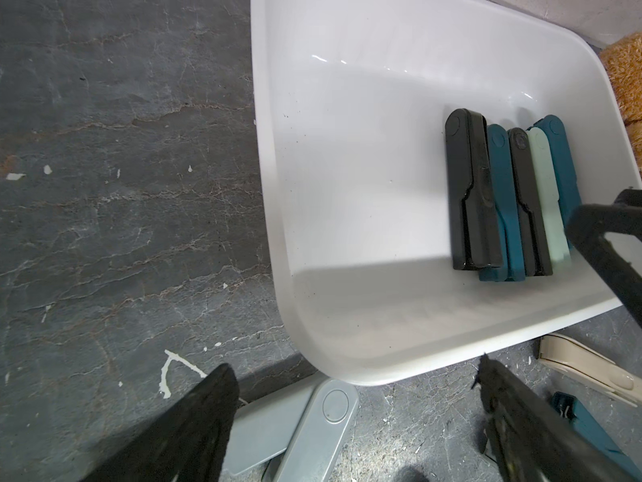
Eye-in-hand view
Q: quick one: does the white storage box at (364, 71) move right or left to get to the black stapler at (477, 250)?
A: right
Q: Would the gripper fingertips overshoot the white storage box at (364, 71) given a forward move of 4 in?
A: no
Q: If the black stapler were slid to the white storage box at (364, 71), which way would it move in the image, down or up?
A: up
